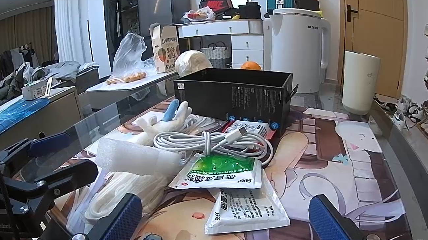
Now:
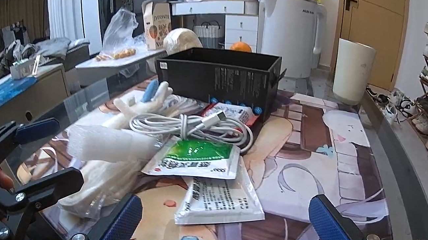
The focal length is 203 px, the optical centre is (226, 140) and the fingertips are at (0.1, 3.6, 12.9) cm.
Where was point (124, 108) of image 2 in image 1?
[147, 127]
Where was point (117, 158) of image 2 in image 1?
[145, 171]
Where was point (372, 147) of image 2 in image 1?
[384, 153]
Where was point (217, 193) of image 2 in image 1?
[244, 203]
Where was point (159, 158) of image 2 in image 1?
[185, 173]
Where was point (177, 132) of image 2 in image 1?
[200, 148]
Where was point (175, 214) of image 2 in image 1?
[205, 224]
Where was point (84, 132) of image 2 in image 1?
[114, 144]
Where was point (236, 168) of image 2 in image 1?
[260, 179]
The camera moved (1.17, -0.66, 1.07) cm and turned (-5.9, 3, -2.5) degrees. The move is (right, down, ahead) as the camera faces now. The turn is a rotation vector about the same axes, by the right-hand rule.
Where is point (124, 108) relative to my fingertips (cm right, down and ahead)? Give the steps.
Same point in image 1: (147, 127)
Lens distortion: too large to triangulate
Depth by eye ≈ 21.3 cm
Right of the camera ≈ -11.8 cm
Down from the camera ≈ -3.7 cm
Offset = (right, down, depth) - fingertips = (-11.8, -3.7, 21.3) - (0.1, 3.6, 12.9) = (-11.9, -7.3, 8.4) cm
Is that point where the fingertips would close? no
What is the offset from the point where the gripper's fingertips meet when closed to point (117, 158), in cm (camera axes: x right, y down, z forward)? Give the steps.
Same point in image 1: (145, 171)
Lens distortion: too large to triangulate
Depth by eye ≈ 14.2 cm
Right of the camera ≈ -8.5 cm
Down from the camera ≈ 1.4 cm
Offset = (right, down, depth) - fingertips = (-8.5, 1.4, 14.2) - (0.1, 3.6, 12.9) = (-8.6, -2.2, 1.3) cm
Is that point where the fingertips would close? no
